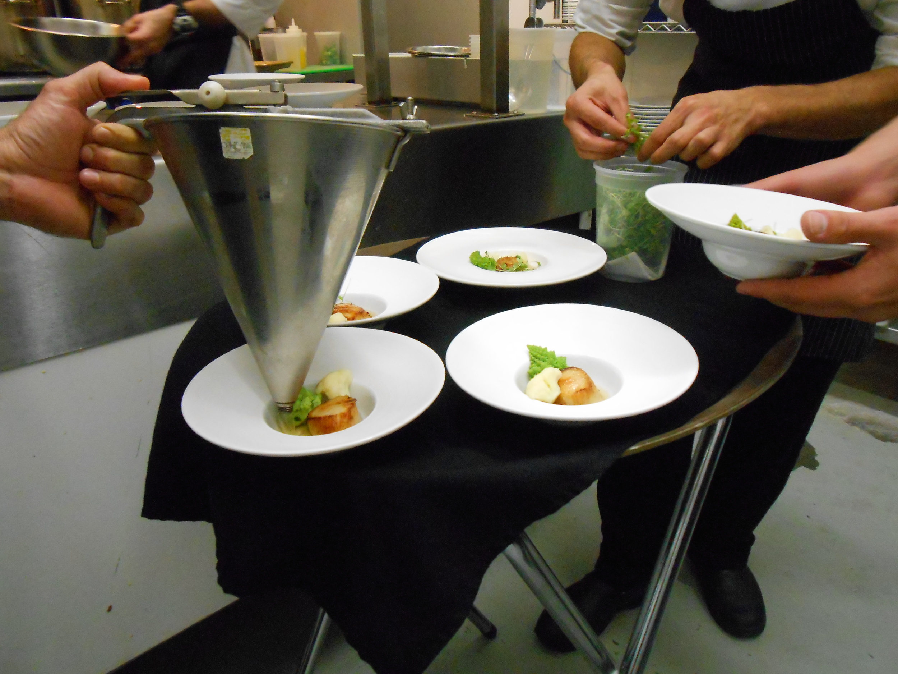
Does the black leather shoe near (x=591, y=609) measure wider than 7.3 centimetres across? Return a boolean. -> true
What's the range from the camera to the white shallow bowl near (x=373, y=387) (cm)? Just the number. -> 74.8
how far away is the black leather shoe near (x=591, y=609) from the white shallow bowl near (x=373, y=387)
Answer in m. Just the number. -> 0.711
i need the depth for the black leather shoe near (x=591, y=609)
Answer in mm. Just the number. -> 1218
